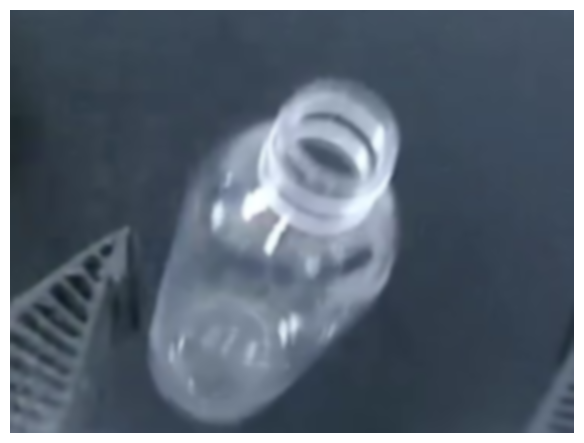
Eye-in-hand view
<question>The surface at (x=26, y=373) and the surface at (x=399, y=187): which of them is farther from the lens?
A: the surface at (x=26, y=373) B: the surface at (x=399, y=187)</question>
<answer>B</answer>
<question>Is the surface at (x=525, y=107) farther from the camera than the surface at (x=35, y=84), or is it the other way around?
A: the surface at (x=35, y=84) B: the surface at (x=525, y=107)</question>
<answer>B</answer>
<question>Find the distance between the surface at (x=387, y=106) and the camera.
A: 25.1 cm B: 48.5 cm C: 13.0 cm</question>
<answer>A</answer>
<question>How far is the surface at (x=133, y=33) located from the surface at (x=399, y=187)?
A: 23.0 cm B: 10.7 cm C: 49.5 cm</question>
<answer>B</answer>
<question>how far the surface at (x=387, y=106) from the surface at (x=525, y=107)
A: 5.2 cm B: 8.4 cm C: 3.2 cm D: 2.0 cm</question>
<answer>A</answer>
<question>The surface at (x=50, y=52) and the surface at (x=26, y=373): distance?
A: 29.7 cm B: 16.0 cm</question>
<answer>B</answer>
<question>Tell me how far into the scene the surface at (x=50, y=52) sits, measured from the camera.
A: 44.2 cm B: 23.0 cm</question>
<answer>B</answer>
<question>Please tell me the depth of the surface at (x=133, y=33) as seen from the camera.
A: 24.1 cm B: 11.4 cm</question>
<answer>A</answer>
